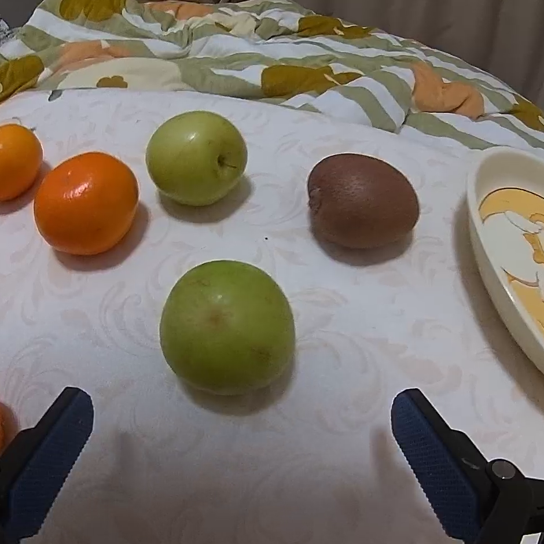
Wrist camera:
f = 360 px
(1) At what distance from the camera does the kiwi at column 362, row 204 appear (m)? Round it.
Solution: 0.16 metres
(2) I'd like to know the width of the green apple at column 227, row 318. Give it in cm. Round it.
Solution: 5 centimetres
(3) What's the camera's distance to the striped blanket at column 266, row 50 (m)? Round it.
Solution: 0.71 metres
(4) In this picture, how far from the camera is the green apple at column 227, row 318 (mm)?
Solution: 116 millimetres
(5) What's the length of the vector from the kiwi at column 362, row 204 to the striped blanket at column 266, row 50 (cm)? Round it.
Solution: 78 centimetres
